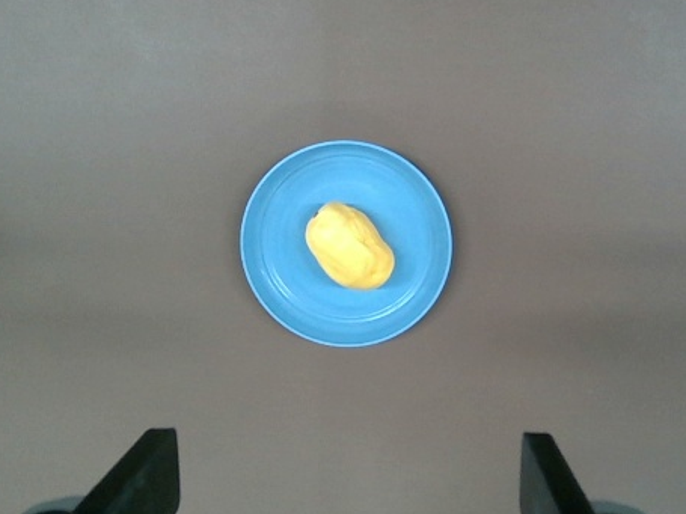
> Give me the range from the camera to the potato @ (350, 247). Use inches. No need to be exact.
20
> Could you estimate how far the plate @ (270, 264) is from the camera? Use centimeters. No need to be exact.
57
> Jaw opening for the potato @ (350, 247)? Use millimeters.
59
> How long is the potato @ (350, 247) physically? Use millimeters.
88
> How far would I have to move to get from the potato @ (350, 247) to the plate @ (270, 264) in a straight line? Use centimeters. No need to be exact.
10
